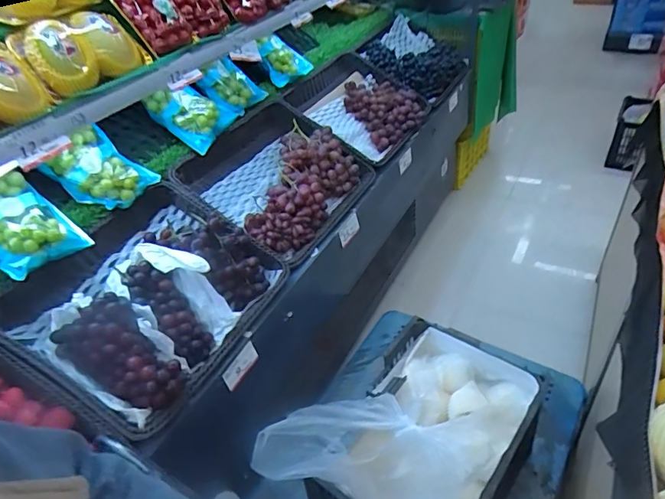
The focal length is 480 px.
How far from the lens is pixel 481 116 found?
2545 millimetres

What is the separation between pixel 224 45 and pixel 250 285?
2.034ft

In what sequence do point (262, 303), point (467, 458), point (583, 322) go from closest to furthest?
1. point (467, 458)
2. point (262, 303)
3. point (583, 322)

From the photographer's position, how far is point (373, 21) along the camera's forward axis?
232.2 centimetres

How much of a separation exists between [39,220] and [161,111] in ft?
1.69

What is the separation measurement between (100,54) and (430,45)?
170.1 centimetres

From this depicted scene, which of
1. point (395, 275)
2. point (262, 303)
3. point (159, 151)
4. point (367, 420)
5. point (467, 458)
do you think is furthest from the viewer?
point (395, 275)

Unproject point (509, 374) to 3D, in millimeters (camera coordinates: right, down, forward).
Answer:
(416, 294, 1107)

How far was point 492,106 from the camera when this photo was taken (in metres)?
2.71

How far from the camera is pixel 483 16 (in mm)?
2159

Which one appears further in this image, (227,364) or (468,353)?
(468,353)

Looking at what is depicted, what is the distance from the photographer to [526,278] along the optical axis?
6.492ft

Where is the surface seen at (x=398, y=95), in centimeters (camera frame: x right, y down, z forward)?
(24.5, -57.3, 176.4)

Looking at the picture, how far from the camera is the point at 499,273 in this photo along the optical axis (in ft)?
6.79

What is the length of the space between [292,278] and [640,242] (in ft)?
2.64

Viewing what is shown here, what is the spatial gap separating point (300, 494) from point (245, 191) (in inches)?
31.90

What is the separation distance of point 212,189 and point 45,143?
496mm

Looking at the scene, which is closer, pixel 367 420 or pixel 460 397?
pixel 367 420

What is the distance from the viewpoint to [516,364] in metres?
1.12

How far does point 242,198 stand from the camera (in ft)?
4.35

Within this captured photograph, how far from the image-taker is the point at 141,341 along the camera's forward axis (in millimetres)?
907

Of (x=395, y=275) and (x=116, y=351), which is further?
(x=395, y=275)

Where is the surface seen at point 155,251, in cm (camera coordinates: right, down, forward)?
(-37.1, 0.4, 101.2)
